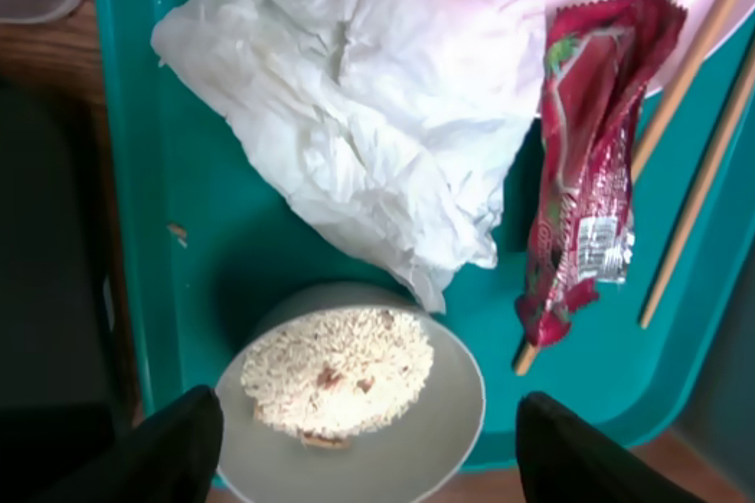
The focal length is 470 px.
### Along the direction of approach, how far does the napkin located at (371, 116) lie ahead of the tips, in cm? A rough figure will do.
approx. 11 cm

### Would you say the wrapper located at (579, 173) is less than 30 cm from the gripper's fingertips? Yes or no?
yes

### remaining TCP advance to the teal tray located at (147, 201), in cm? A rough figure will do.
approx. 11 cm

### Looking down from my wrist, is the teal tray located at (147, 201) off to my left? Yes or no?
yes

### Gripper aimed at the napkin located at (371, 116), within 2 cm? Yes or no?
no

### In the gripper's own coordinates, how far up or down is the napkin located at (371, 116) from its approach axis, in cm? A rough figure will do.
4 cm up

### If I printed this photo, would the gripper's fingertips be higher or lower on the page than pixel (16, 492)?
higher

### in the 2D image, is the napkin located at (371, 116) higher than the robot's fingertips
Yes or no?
yes

